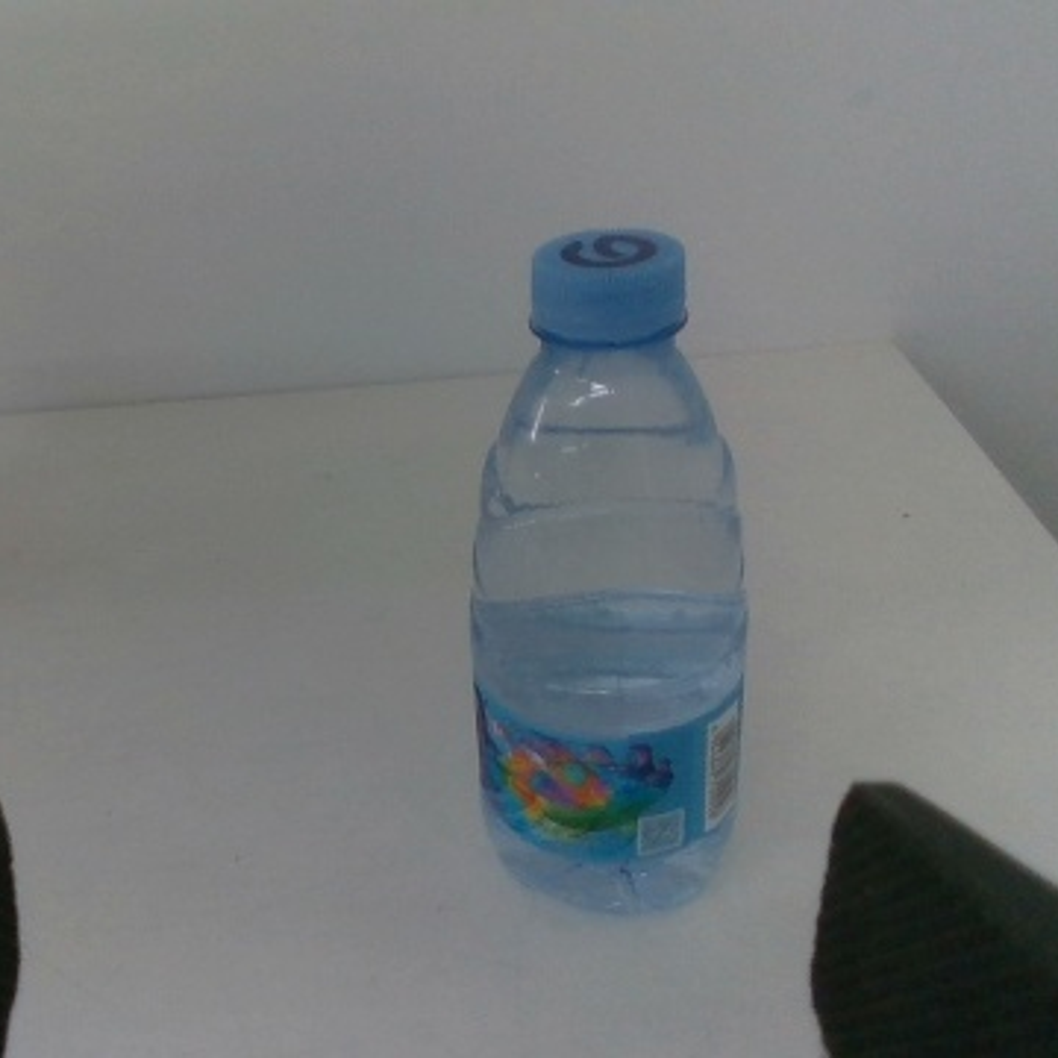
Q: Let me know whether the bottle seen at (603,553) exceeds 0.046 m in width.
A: yes
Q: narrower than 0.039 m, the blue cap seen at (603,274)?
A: yes
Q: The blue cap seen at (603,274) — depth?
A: I'd estimate 25 cm.
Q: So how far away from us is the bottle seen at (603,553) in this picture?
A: Close to 28 cm.
